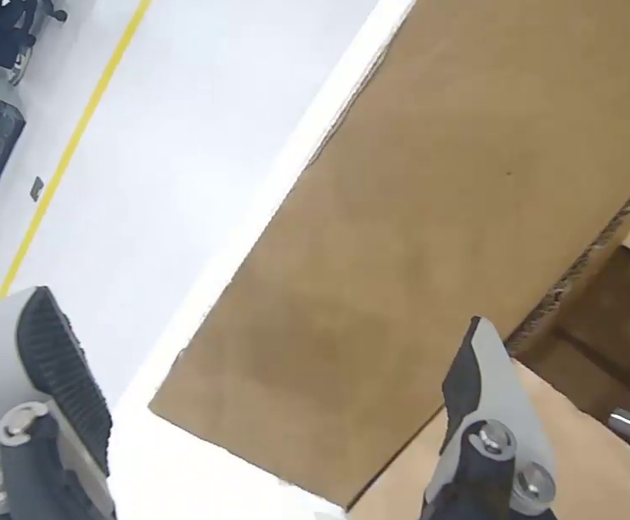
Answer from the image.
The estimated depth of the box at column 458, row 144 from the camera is 17.0 centimeters.
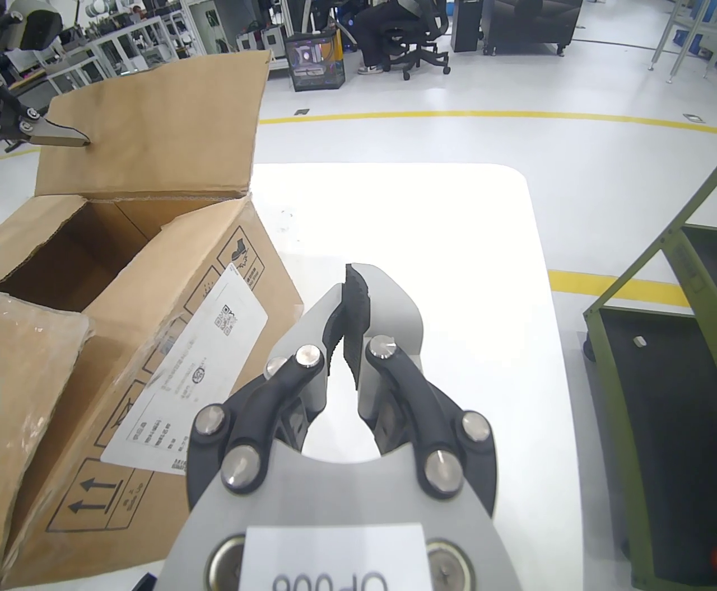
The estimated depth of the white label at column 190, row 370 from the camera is 16.8 centimeters.
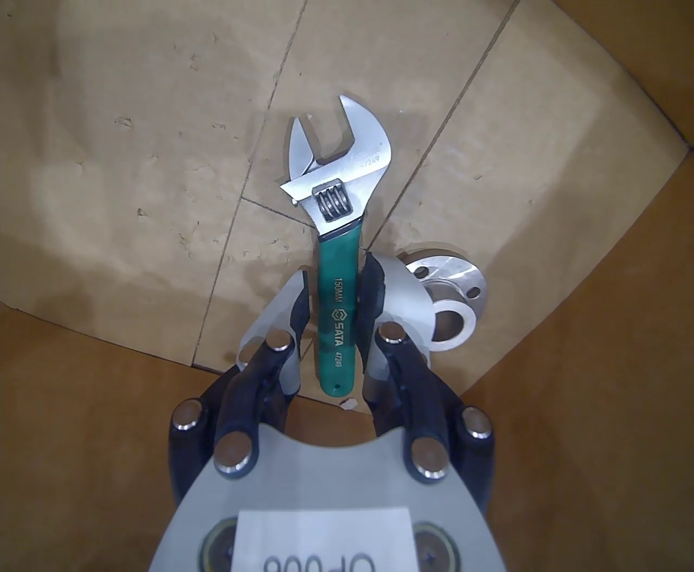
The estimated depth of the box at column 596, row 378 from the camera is 10.9 centimeters.
